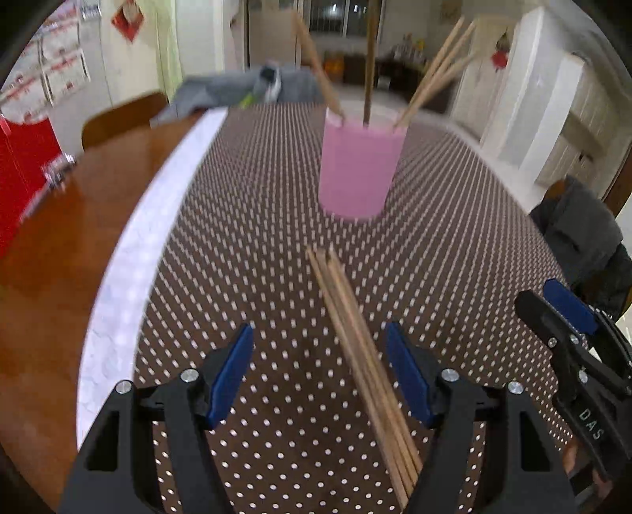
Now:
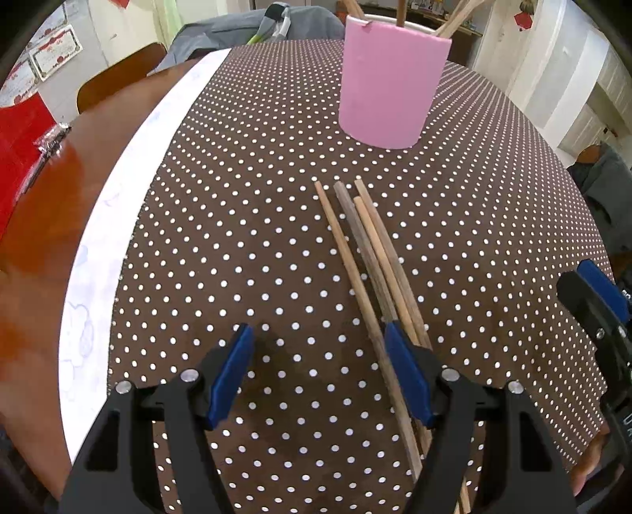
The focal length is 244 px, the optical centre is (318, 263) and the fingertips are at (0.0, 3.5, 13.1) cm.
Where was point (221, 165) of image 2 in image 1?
[226, 230]
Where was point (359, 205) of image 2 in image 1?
[331, 267]
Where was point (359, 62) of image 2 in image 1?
[334, 154]
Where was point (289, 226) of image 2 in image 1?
[280, 285]
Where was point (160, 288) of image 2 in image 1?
[180, 324]
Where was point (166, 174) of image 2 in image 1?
[179, 232]
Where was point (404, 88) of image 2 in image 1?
[366, 173]
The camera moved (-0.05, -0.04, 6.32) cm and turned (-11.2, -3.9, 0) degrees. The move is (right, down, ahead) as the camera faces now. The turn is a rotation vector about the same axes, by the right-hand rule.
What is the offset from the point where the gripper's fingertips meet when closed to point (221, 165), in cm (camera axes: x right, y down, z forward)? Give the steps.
Same point in image 1: (226, 230)
Lens distortion: too large to triangulate
Depth ≈ 19.4 cm
Right of the camera ≈ -8.7 cm
Down from the camera ≈ -8.9 cm
Offset = (right, down, depth) - fingertips = (-8.7, -8.9, 19.4) - (0.0, 3.5, 13.1) = (-8.7, -12.4, 6.3) cm
Between the fingers? no
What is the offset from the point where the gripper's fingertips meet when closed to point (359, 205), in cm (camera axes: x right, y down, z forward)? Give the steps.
Same point in image 1: (331, 267)
Lens distortion: too large to triangulate
Depth ≈ 16.9 cm
Right of the camera ≈ 2.9 cm
Down from the camera ≈ -4.2 cm
Offset = (right, down, depth) - fingertips = (2.9, -4.2, 16.9) - (0.0, 3.5, 13.1) = (2.9, -7.7, 3.8) cm
Between the fingers? no
